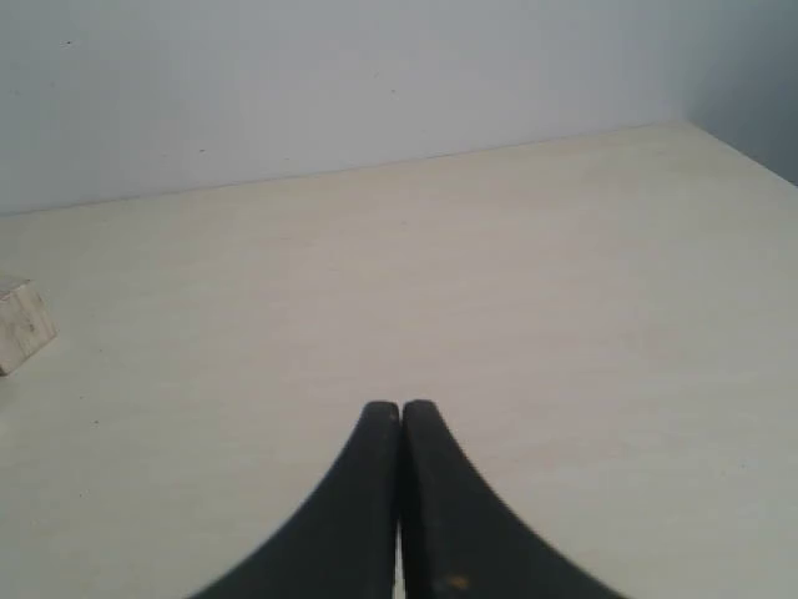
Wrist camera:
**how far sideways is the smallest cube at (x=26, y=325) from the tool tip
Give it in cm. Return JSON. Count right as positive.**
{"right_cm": -25.9}

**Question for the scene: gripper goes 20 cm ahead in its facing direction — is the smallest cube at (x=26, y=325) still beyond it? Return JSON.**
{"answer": true}

